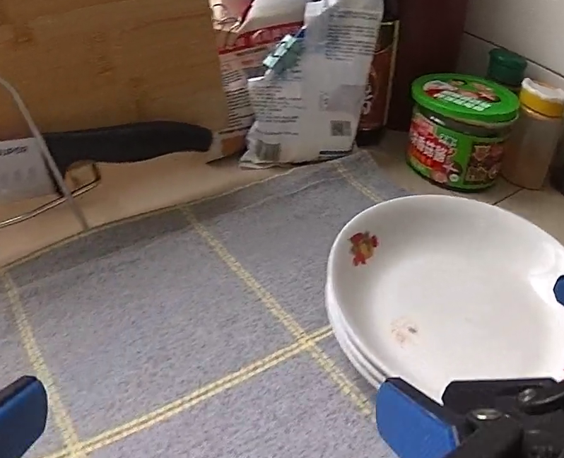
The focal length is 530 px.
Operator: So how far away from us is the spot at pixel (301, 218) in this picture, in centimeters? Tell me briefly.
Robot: From the lens, the spot at pixel (301, 218) is about 41 cm away.
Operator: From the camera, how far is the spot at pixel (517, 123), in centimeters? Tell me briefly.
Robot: From the viewpoint of this photo, the spot at pixel (517, 123) is 46 cm away.
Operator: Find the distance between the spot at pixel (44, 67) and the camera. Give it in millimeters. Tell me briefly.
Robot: In camera coordinates, the spot at pixel (44, 67) has a depth of 328 mm.
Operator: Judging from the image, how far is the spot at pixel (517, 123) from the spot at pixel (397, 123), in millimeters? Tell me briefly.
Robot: Going straight from the spot at pixel (517, 123) to the spot at pixel (397, 123) covers 133 mm.
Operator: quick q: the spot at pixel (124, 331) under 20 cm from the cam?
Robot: nope
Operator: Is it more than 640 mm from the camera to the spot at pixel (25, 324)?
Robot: nope
